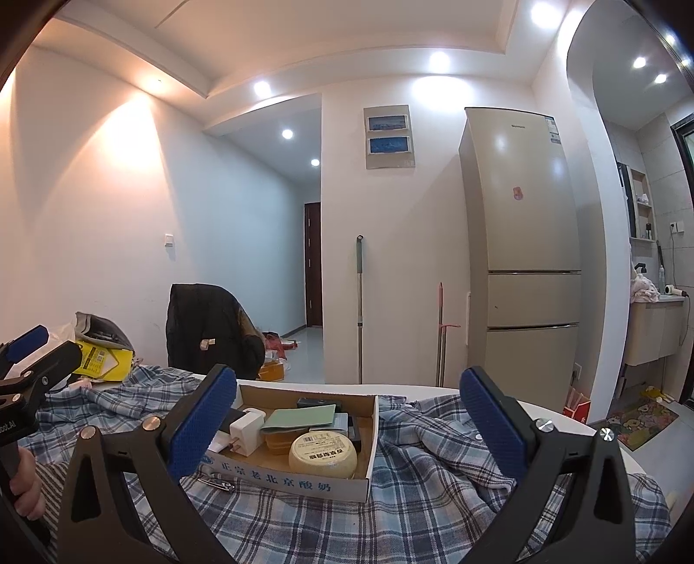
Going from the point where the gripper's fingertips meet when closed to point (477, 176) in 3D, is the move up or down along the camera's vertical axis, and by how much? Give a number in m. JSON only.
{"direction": "up", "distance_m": 0.566}

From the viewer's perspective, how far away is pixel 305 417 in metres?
0.321

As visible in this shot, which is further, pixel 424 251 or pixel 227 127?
pixel 227 127

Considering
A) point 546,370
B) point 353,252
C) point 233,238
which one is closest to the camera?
point 546,370

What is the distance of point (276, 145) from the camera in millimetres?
2782

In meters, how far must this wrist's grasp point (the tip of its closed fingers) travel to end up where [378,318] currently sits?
1.552

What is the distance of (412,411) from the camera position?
371mm

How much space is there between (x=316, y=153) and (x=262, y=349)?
2616mm

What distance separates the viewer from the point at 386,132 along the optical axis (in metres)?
1.577

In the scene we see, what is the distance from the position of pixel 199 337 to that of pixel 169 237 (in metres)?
1.010

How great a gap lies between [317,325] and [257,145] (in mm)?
3033

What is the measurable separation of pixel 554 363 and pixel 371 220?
1347mm

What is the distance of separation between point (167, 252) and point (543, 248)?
2.501 metres

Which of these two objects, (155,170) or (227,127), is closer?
(155,170)

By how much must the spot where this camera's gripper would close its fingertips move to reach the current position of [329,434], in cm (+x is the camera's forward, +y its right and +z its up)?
(14.1, -2.0, -12.8)

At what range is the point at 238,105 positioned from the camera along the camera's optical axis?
182.1 cm

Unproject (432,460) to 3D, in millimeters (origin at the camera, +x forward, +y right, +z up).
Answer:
(245, 98, -193)

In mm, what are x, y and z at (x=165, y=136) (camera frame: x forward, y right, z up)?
(1577, -1511, 1283)

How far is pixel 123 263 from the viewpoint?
1.379m

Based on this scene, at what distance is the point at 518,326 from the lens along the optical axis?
3.300 ft

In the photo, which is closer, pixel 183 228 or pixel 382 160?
pixel 382 160

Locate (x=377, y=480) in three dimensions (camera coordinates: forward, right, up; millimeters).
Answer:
(243, 35, -214)

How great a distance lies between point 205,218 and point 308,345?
211.5cm

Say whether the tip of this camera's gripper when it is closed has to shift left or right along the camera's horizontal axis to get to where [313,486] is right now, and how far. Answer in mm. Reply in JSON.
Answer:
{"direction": "left", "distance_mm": 33}

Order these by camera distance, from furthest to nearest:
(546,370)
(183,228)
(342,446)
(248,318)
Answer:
1. (183,228)
2. (248,318)
3. (546,370)
4. (342,446)

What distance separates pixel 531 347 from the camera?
0.987m

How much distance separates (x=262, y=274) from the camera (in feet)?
10.855
